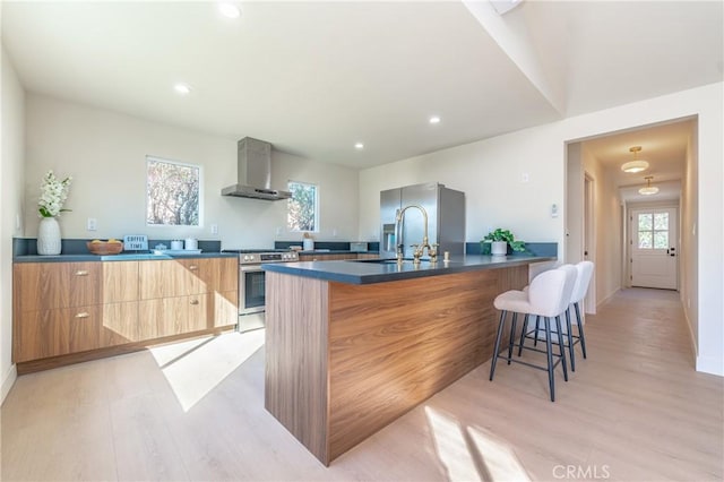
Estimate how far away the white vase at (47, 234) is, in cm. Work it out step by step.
Opposite edges: (49, 217), (49, 255)
Real size ≈ 32.2 cm
Apparent size = 255 - 217 = 38 px
Focal length ≈ 320 px
Distance from the camera = focal length * real size / apparent size = 320 * 32.2 / 38 = 271.2 cm
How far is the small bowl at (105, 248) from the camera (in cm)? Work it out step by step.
Opposite edges: (87, 247), (123, 247)
Real size ≈ 32.5 cm
Apparent size = 123 - 87 = 36 px
Distance from the camera = focal length * real size / apparent size = 320 * 32.5 / 36 = 288.9 cm
